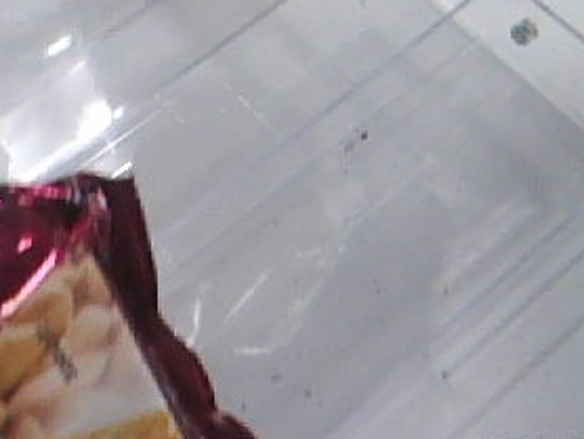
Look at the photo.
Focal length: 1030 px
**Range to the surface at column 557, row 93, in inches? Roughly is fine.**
15 in

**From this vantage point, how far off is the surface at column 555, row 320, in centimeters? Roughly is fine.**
33 cm

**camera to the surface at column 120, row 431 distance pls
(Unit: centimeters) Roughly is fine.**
23 cm

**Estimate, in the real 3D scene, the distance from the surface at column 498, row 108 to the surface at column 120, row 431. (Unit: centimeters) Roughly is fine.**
20 cm

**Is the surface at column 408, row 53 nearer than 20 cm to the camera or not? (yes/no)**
no

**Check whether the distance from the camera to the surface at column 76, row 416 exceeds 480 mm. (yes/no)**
no

